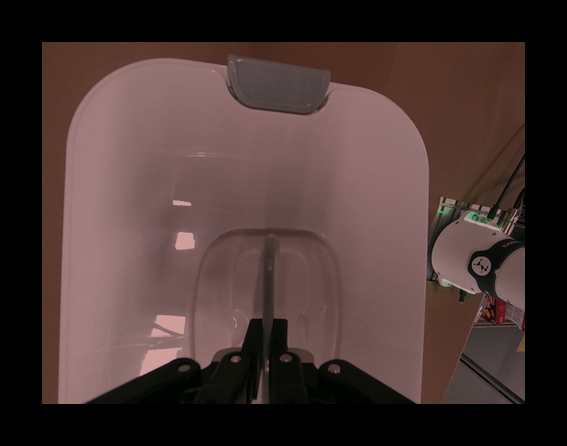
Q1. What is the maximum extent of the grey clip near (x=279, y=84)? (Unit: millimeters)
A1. 56

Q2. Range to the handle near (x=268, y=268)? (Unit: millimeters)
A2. 171

